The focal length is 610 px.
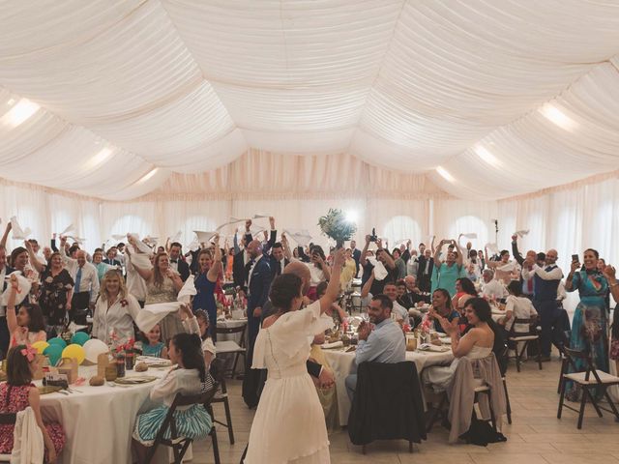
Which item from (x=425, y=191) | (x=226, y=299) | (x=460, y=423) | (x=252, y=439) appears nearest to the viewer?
(x=252, y=439)

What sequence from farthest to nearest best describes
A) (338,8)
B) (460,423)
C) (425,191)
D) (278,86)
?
(425,191) → (278,86) → (338,8) → (460,423)

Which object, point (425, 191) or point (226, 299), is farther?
point (425, 191)

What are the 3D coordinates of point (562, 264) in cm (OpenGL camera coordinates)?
(602, -77, -1455)

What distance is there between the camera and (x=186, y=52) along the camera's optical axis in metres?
9.43

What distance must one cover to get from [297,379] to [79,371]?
2.30m

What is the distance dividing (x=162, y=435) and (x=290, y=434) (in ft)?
4.24

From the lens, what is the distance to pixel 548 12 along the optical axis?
582 centimetres

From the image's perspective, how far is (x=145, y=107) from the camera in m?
10.8

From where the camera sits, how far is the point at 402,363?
4926 millimetres

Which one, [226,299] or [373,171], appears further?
[373,171]

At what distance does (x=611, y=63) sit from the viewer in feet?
23.3

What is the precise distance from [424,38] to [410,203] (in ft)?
42.1

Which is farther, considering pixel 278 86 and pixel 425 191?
pixel 425 191

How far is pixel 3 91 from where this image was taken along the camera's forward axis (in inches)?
333

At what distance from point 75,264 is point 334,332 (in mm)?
4670

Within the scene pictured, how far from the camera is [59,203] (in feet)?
55.4

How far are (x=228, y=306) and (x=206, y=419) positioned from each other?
3.99 metres

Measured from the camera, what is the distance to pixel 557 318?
8.68m

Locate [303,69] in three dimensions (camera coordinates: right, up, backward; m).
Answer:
(-0.10, 2.56, -9.62)

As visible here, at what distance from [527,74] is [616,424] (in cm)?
443

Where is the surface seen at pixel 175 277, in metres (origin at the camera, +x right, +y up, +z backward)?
(-1.33, -0.46, -6.07)

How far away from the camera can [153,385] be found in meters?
4.24
